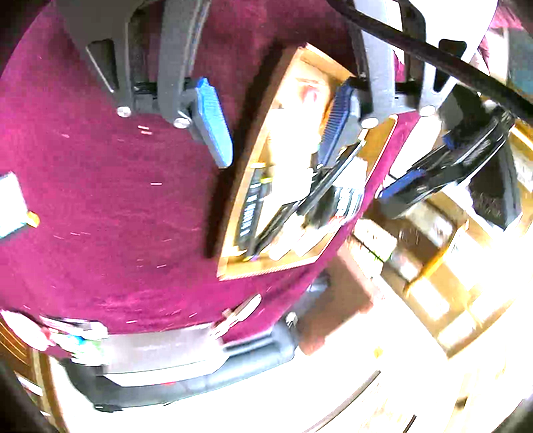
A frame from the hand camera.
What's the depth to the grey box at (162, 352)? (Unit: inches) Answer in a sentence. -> Seen from the camera, the grey box at (162, 352) lies at a depth of 12.0 inches.
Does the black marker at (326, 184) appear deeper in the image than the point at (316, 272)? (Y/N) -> N.
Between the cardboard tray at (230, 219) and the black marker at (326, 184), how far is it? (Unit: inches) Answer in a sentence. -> A string stretched from the black marker at (326, 184) to the cardboard tray at (230, 219) would measure 5.0 inches.
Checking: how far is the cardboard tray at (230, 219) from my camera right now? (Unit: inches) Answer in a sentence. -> From the look of it, the cardboard tray at (230, 219) is 8.4 inches from the camera.
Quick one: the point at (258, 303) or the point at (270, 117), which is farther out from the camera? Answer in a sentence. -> Between the point at (270, 117) and the point at (258, 303), the more distant from the lens is the point at (258, 303).
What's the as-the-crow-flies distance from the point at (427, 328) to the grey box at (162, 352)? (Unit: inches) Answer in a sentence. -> Going straight from the point at (427, 328) to the grey box at (162, 352) covers 134.7 inches.
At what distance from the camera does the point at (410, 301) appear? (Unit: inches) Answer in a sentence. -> In this image, the depth of the point at (410, 301) is roughly 96.0 inches.
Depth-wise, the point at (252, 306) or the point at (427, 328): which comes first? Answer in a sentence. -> When the point at (252, 306) and the point at (427, 328) are compared by distance to the camera, the closer is the point at (252, 306).
